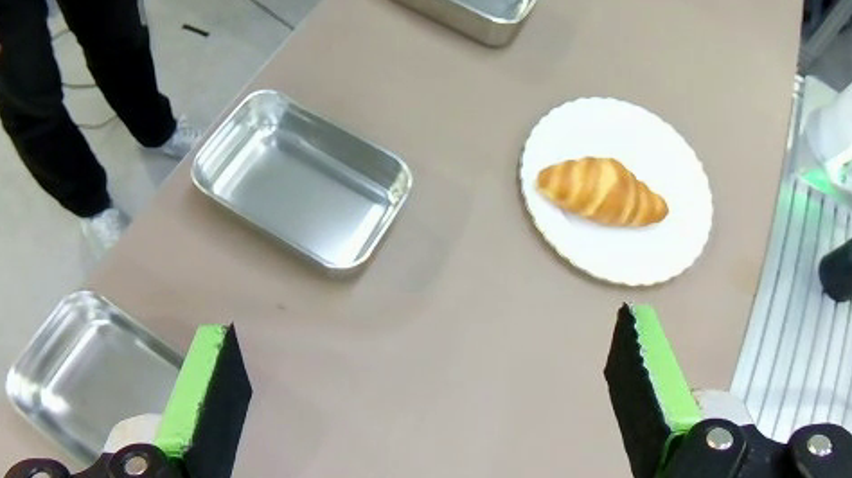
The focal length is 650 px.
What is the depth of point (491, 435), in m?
0.536
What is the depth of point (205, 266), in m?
0.590
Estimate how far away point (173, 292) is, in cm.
57.3
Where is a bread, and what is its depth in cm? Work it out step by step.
Pixel: (603, 191)
Edge pixels: (598, 223), (605, 159)
Apparent size = sqrt((605 - 598)**2 + (223 - 159)**2) = 64 px
Real size ~ 6.6 cm
Depth = focal length * real size / apparent size = 650 * 6.6 / 64 = 67.0 cm
